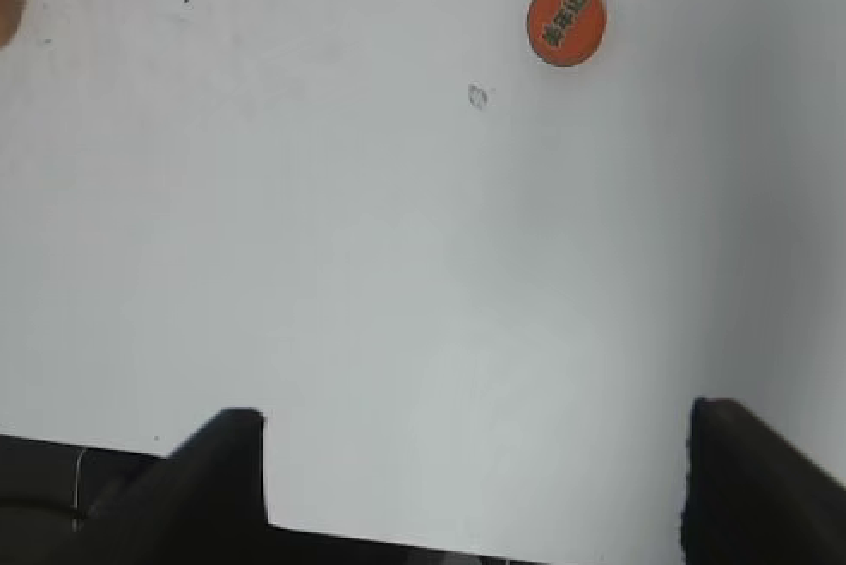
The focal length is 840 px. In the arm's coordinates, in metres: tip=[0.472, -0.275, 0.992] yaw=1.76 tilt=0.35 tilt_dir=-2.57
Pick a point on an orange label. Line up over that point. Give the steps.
Orange label: pixel (568, 16)
Where the gripper would land: (539, 303)
Error right in the image ≈ 0.010 m
Error up in the image ≈ 0.106 m
Image right, in the arm's axes = (cos(yaw), sin(yaw)) = (cos(1.76), sin(1.76)) = (-0.188, 0.982)
Image up, in the arm's axes = (-sin(yaw), cos(yaw)) = (-0.982, -0.188)
Move = error right × image right + error up × image up = 0.010 × (-0.188, 0.982) + 0.106 × (-0.982, -0.188) = (-0.106, -0.010) m
Goal = tip + move = (0.472, -0.275) + (-0.106, -0.010) = (0.366, -0.285) m
Length of the move = √((-0.106)² + (-0.010)²) = 0.106 m
Lined up to begin with (within 0.02 m)? 0.106 ≥ 0.02, so no
